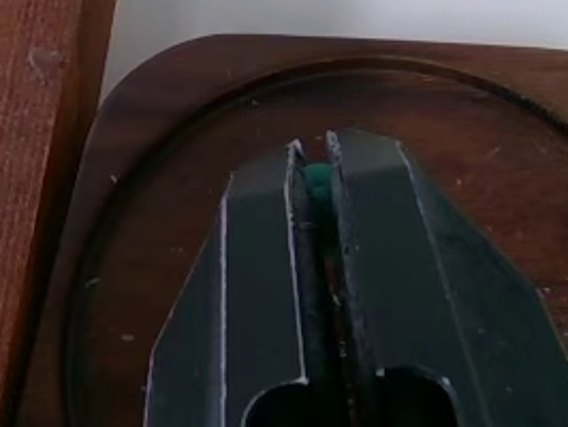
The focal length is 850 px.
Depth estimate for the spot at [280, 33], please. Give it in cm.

About 15 cm.

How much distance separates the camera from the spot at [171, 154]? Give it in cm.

About 13 cm.

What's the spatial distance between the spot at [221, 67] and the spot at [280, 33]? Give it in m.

About 0.02 m.

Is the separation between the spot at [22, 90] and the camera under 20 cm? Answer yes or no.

Yes.

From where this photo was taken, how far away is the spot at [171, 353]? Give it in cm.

About 7 cm.

